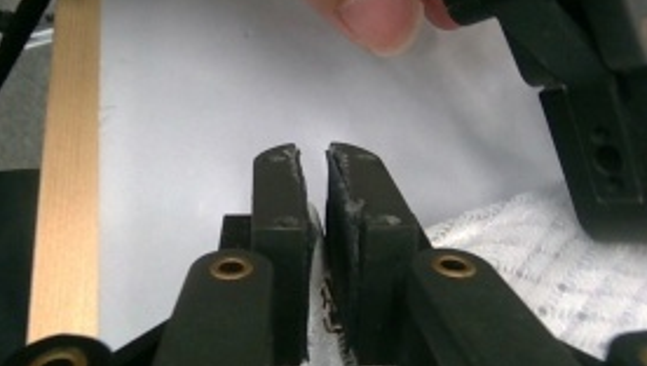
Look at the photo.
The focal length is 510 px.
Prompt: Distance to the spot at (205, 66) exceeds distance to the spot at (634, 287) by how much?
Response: The range offset of the spot at (205, 66) beyond the spot at (634, 287) is 5.2 centimetres.

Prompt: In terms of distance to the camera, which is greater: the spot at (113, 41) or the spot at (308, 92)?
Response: When the spot at (113, 41) and the spot at (308, 92) are compared by camera distance, the farther is the spot at (113, 41).

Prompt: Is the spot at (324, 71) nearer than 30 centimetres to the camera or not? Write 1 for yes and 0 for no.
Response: 1

